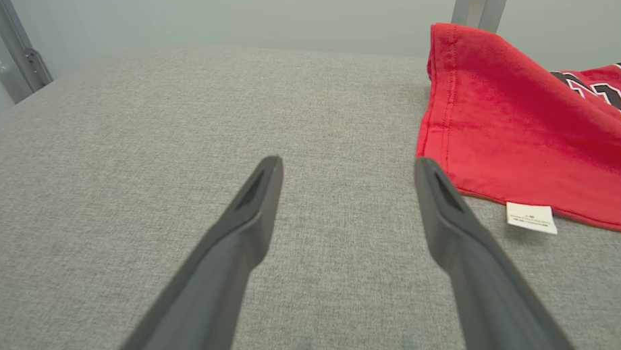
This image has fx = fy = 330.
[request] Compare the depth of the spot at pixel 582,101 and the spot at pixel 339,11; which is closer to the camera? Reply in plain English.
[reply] The spot at pixel 582,101.
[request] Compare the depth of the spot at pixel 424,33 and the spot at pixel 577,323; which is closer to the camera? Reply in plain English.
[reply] The spot at pixel 577,323.
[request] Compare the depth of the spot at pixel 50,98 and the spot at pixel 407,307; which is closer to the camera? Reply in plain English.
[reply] The spot at pixel 407,307.
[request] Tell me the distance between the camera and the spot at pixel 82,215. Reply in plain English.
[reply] 8.8 inches from the camera.
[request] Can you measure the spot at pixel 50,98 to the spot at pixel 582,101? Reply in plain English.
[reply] That's roughly 19.4 inches.
